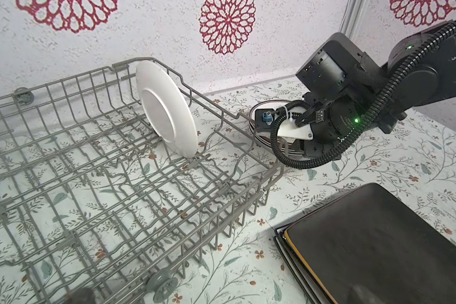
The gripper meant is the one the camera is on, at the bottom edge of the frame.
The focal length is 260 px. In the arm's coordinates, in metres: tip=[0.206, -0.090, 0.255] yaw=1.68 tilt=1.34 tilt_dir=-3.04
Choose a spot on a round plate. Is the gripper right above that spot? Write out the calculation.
Round plate: pixel (164, 103)
Going straight down, the gripper lands: below the picture
Offset right in the picture: about -0.085 m
Offset up in the picture: about 0.329 m
Picture right, in the arm's axes = (cos(yaw), sin(yaw)) = (cos(1.68), sin(1.68)) = (-0.109, 0.994)
Picture up, in the arm's axes = (-sin(yaw), cos(yaw)) = (-0.994, -0.109)
Move = offset right * picture right + offset up * picture up = -0.085 * (-0.109, 0.994) + 0.329 * (-0.994, -0.109) = (-0.318, -0.120) m
Goal = tip + move = (0.206, -0.090) + (-0.318, -0.120) = (-0.112, -0.210) m
Distance to move = sqrt((-0.318)^2 + (-0.120)^2) = 0.340 m
Lined up (within 0.02 m)? 0.340 >= 0.02, so no
